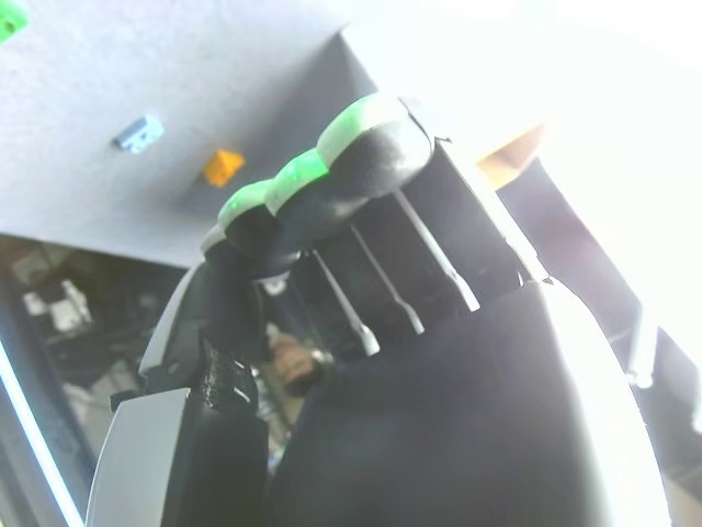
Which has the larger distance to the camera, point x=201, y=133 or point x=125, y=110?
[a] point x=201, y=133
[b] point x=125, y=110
a
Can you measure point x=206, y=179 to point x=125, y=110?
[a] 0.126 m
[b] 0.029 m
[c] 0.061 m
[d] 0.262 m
a
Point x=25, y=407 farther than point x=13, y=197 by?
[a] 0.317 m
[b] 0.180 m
b
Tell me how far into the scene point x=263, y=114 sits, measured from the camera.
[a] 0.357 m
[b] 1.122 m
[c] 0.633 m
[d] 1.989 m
a
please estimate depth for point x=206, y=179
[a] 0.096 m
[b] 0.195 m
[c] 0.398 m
c
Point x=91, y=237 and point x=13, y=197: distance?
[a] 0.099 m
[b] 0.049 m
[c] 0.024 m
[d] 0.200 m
a
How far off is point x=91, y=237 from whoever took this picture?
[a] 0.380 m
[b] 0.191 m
a
